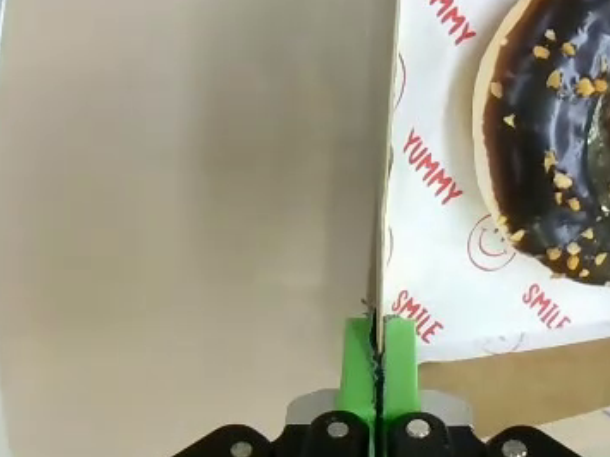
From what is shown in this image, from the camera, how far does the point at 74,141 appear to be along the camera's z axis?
364mm

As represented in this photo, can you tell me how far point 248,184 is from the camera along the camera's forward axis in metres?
0.398

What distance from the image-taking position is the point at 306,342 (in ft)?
1.413

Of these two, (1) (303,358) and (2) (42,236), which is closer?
(2) (42,236)

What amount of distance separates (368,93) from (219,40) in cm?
10.5

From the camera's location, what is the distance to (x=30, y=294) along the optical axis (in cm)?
37.5

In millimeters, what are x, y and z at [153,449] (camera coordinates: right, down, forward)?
(-109, 157, 417)

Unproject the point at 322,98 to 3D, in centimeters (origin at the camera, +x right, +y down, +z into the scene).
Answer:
(1.1, -8.4, 39.9)

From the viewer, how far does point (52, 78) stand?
0.352 meters

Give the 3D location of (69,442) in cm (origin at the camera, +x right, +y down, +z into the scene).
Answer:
(-16.7, 15.1, 40.1)

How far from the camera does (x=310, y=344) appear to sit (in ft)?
1.416

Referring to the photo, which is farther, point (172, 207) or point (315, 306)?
point (315, 306)

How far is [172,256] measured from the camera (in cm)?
39.4

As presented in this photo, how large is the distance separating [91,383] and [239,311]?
0.372ft

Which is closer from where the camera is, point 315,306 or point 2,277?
point 2,277

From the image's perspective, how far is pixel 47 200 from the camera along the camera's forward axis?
367 millimetres

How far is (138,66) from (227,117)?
2.56 inches

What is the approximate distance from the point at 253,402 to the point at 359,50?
0.831 feet

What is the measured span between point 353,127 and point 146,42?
0.477 feet

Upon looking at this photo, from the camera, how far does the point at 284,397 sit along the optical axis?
0.435 meters

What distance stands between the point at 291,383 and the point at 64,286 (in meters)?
0.170
